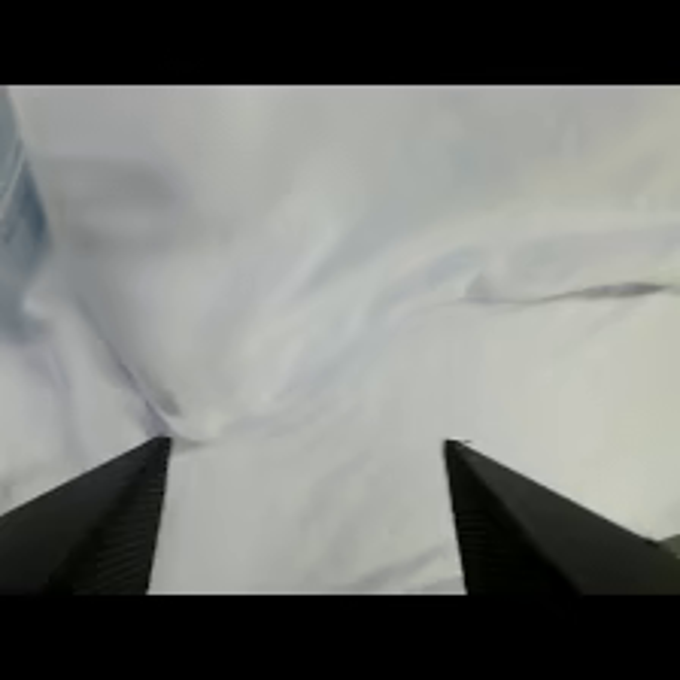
From the camera, how far is point (623, 371) (mm)? Estimated at 385 millimetres.
Check which of point (642, 408) and point (371, 283) is farther from the camera. Point (642, 408) sits farther back.
I'd like to know the distance between point (232, 168) and point (642, 408). Report lengths in mm. Roughly 316 millimetres.
Depth estimate for point (207, 526), please. Report lengths in mm. Around 257 millimetres.
Which is further into the scene, point (654, 314) or point (541, 198)? Point (654, 314) sits farther back.
